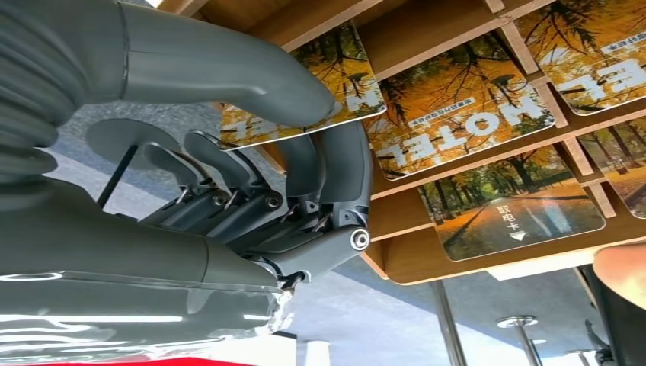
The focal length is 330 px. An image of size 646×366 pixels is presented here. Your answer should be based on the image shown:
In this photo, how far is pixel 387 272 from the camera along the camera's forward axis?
0.523ft

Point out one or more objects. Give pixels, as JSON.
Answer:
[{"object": "card", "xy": [335, 67]}]
